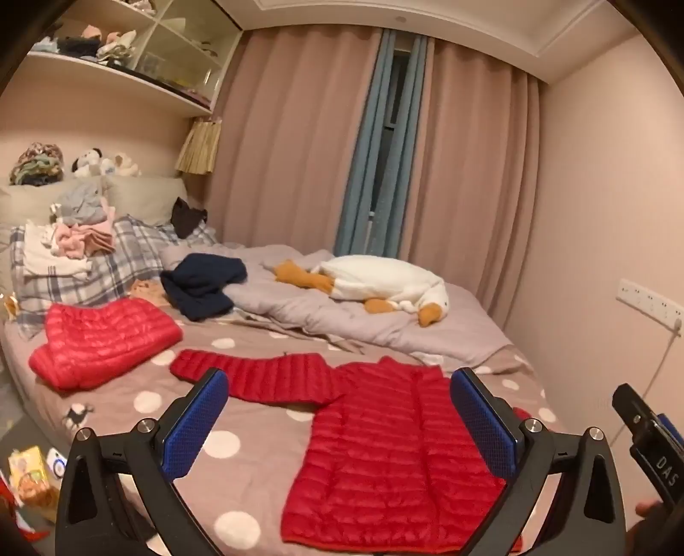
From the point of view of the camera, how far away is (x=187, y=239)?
1.267 metres

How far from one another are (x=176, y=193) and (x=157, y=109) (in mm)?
631

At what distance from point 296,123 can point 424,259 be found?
1231 millimetres

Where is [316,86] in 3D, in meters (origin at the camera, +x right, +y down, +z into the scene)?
(-0.157, -1.388, 1.370)

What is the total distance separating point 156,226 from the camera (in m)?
1.139

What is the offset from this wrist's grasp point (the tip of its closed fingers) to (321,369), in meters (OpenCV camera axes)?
(-0.042, 0.145, 0.475)

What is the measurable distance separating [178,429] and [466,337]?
0.997 m

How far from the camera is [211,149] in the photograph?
142.2cm

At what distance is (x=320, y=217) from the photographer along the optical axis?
1.623m

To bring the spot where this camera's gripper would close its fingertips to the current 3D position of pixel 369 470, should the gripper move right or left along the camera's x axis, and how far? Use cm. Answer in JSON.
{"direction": "right", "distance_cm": 4.9}

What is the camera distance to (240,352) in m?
0.670

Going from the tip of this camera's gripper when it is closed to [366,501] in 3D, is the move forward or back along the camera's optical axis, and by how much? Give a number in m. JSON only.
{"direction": "forward", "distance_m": 0.173}

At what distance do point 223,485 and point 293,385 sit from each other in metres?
0.273

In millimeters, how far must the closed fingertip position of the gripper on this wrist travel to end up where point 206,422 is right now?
71

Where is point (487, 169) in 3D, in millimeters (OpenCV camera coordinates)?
(950, -795, 1369)

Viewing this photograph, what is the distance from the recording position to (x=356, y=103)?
1.364 m

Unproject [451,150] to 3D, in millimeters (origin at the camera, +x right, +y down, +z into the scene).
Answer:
(698, -892, 1367)

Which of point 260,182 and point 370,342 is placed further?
point 260,182

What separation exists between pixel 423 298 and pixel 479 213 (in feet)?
2.826

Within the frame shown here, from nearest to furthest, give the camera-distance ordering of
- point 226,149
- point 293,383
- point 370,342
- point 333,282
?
point 293,383 → point 370,342 → point 333,282 → point 226,149

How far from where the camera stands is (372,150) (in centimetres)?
144.3

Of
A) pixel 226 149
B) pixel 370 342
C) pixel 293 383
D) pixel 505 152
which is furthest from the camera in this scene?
pixel 226 149

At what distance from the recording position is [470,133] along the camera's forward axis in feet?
4.299

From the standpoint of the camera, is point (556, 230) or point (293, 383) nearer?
point (293, 383)

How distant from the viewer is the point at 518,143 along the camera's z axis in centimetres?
127.9

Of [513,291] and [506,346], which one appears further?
[513,291]

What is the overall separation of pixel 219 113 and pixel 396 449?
2.148 meters
